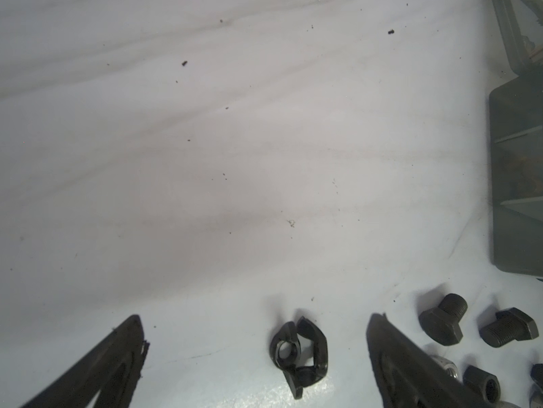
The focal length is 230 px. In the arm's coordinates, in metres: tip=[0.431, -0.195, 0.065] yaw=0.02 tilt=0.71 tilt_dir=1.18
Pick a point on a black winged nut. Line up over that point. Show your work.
Black winged nut: at (298, 353)
Spot straight below the gripper: (229, 299)
Gap right in the image ≈ 0.044 m
Gap up in the image ≈ -0.033 m
Image right, in the arm's axes = (cos(yaw), sin(yaw)) = (cos(0.02), sin(0.02)) = (1.000, 0.020)
Image up, in the arm's axes = (-sin(yaw), cos(yaw)) = (-0.020, 1.000)
Move = gap right × image right + gap up × image up = 0.044 × (1.000, 0.020) + (-0.033) × (-0.020, 1.000) = (0.045, -0.032) m
Target = tip + move = (0.431, -0.195) + (0.045, -0.032) = (0.476, -0.227) m
Length of the move = √(0.045² + (-0.032)²) = 0.055 m
Lined up before the move (within 0.02 m)? 0.055 ≥ 0.02, so no
